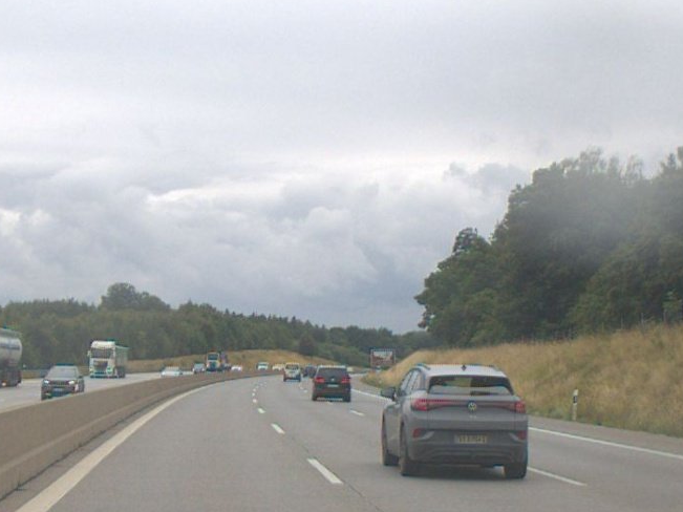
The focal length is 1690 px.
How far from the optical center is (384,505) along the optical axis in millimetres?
19267

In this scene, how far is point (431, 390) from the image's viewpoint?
23.1 m

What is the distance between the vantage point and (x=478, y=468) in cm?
2339

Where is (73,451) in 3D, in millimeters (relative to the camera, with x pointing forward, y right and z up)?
(28687, -4593, -3193)

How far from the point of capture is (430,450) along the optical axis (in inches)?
906

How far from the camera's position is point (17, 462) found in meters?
20.8

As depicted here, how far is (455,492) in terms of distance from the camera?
2170 cm

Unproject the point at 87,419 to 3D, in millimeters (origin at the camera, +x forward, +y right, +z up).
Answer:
(34141, -5162, -3154)

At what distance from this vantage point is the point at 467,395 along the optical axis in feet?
75.5

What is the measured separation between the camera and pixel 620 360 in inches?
3158

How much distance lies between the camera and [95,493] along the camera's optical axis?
19991mm
